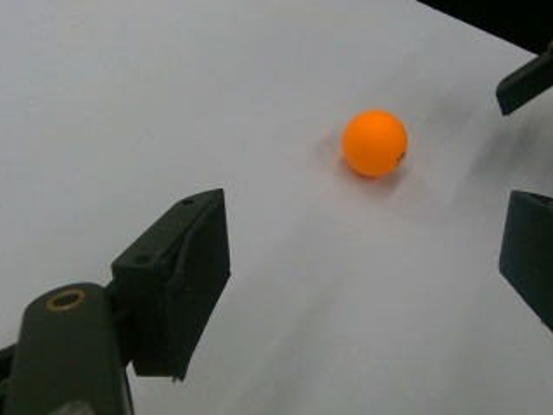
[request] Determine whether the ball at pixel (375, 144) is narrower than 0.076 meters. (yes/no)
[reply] Yes.
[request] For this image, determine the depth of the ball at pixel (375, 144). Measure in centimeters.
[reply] Estimated at 21.5 centimeters.
